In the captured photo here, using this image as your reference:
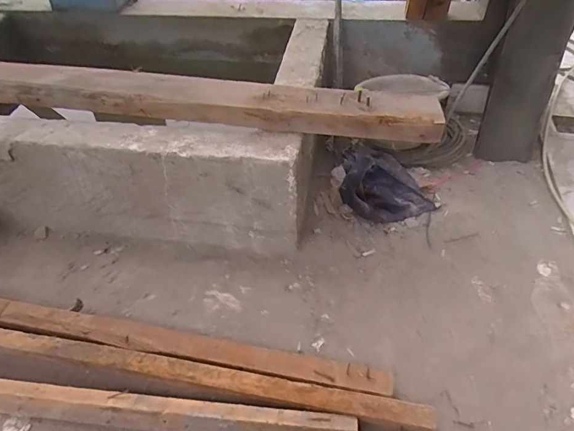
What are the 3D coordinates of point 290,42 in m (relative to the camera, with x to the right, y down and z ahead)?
(0.009, -0.495, 1.213)

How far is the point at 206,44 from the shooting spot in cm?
140.3

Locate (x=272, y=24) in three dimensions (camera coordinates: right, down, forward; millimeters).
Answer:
(-48, -611, 1351)

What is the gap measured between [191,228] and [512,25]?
99.6cm

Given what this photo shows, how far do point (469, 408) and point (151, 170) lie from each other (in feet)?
2.580

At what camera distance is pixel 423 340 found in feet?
2.910

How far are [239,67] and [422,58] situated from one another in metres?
0.591

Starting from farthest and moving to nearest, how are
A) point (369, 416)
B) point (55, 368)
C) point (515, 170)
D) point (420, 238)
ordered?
point (515, 170) > point (420, 238) > point (55, 368) > point (369, 416)

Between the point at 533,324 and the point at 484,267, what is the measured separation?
0.159 meters

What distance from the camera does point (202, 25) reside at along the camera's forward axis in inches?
54.49

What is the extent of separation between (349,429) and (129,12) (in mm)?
1326

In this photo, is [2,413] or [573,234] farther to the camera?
[573,234]

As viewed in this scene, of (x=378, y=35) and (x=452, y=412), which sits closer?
(x=452, y=412)

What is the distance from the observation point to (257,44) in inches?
54.78

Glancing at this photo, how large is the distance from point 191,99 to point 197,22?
0.595 metres

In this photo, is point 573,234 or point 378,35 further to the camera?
point 378,35

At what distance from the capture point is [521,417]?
2.592 feet

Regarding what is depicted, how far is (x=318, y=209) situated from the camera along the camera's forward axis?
1146 millimetres

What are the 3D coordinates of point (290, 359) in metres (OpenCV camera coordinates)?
(0.005, 0.283, 0.834)

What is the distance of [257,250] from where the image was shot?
1.035 meters

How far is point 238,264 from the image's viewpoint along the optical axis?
1.033m

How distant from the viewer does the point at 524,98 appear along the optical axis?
1.232 m

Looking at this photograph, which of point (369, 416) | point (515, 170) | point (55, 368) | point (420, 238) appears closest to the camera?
point (369, 416)
